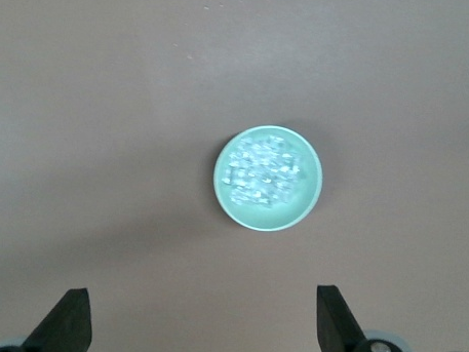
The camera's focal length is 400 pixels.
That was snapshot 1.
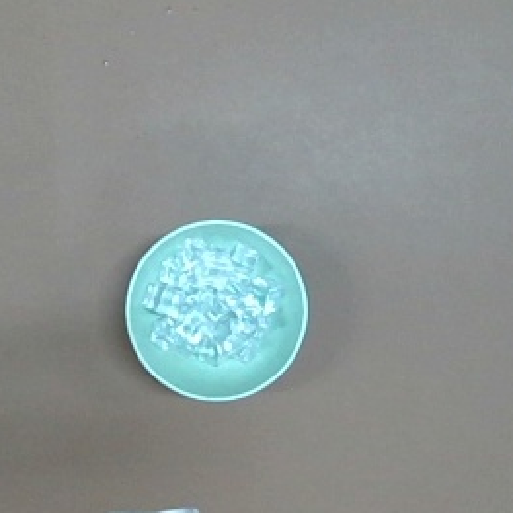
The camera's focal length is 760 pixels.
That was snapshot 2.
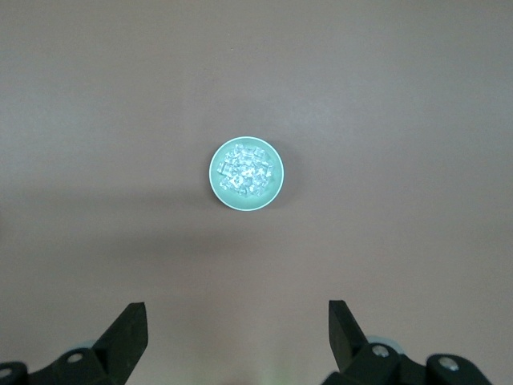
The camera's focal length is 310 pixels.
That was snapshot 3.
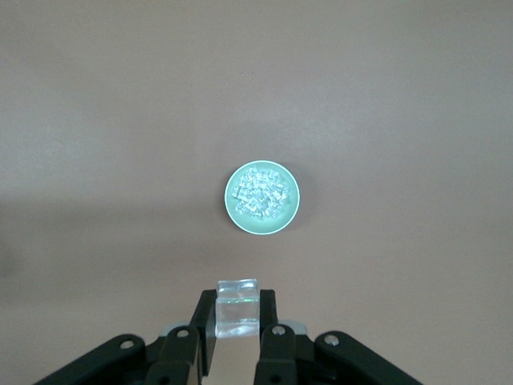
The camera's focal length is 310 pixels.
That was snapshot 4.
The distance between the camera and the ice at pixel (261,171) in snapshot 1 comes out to 20.7 inches.
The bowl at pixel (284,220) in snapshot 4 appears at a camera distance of 22.6 inches.
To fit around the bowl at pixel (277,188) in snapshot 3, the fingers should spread 5.4 inches.
